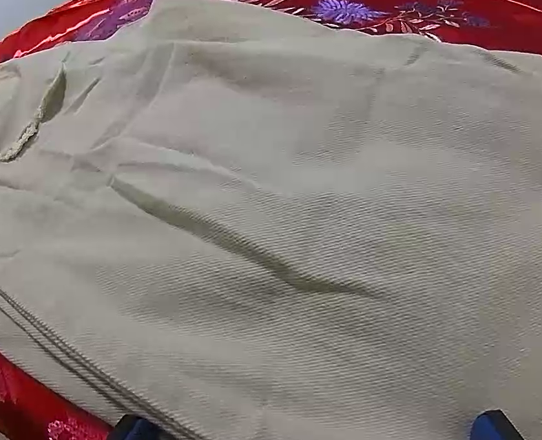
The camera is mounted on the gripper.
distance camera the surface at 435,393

~9.3 centimeters

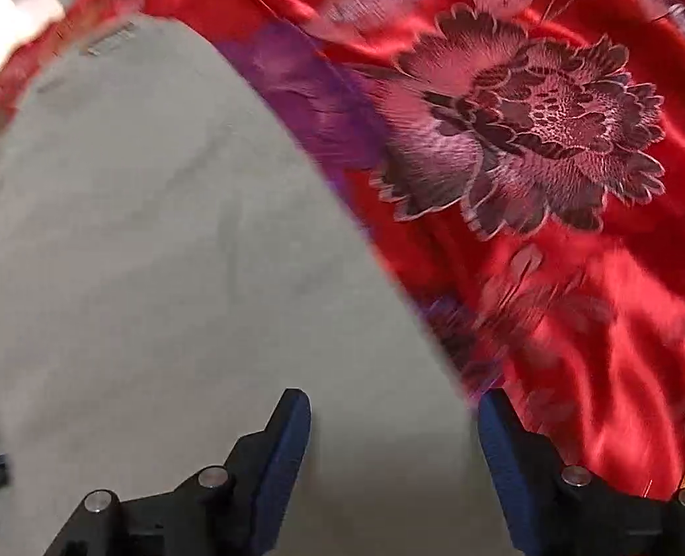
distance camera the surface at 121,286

~12.3 centimeters

